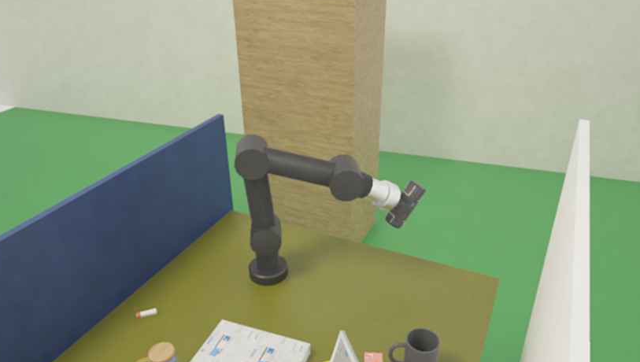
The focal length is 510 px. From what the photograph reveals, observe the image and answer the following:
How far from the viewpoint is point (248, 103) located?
2.715 m

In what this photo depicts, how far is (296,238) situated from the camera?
163.9 cm

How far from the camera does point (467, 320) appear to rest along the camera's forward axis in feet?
4.284

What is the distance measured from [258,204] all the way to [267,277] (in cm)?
22.7

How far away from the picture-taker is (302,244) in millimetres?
1611

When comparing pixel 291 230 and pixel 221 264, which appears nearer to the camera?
pixel 221 264

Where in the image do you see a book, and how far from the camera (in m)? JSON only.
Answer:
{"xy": [249, 350], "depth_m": 1.188}

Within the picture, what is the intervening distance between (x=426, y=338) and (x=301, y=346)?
0.957 ft

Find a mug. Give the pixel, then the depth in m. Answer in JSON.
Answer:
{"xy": [419, 343], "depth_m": 1.171}

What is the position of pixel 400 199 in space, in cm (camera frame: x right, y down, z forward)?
(21.4, 4.9, 135.0)

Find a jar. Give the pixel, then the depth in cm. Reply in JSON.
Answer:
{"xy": [163, 356], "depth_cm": 108.7}

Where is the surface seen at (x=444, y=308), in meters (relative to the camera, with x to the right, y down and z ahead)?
(0.331, 0.338, 1.348)

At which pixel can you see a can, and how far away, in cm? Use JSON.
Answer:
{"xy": [409, 199], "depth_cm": 137.9}

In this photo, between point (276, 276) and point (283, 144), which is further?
point (283, 144)

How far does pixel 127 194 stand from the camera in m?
1.318

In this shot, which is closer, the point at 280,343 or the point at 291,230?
the point at 280,343

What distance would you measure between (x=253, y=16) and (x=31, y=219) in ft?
5.475

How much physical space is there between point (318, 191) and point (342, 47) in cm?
80.6

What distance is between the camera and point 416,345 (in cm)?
117.4

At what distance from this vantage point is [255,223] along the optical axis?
4.471 feet

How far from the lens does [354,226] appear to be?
9.334 ft
